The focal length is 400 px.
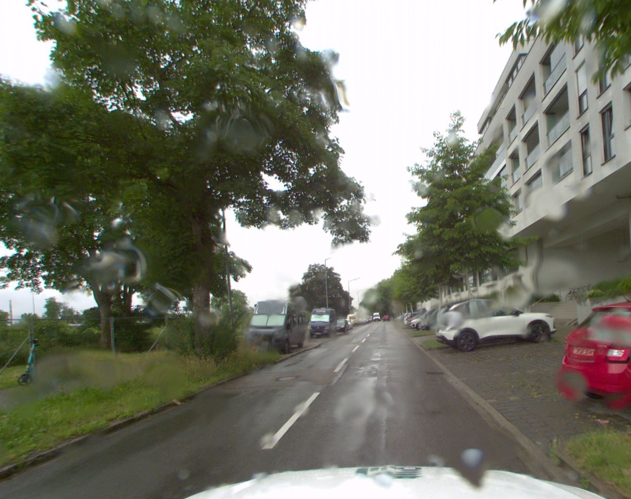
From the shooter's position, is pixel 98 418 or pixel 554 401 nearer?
pixel 554 401

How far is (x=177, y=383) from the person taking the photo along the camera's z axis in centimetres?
1049

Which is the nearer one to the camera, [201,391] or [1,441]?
[1,441]

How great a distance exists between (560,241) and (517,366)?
73.2 feet

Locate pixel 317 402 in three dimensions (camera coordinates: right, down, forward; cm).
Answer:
(4, 267, 686)

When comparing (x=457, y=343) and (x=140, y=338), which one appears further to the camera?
(x=140, y=338)

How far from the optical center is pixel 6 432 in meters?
6.19

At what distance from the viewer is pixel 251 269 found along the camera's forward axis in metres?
30.3

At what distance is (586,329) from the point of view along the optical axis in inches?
192

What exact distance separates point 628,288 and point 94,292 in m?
29.8

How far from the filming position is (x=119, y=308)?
3154cm

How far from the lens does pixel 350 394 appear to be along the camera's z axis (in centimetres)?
749

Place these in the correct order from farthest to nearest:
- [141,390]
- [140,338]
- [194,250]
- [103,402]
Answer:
[140,338] → [194,250] → [141,390] → [103,402]

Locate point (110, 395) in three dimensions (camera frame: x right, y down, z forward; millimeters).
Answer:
(-4280, 3098, 9024)

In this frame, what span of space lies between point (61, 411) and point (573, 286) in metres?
32.1

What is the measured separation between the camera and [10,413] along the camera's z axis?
7096mm

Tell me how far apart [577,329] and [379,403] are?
332 centimetres

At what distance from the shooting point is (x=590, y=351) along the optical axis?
4582mm

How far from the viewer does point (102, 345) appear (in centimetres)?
2781

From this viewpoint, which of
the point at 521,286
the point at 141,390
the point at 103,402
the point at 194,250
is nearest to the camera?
the point at 103,402

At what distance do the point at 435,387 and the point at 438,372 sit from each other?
8.07ft

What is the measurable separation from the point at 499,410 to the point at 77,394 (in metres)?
8.30

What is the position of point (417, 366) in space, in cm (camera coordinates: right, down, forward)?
(296, 334, 1098)
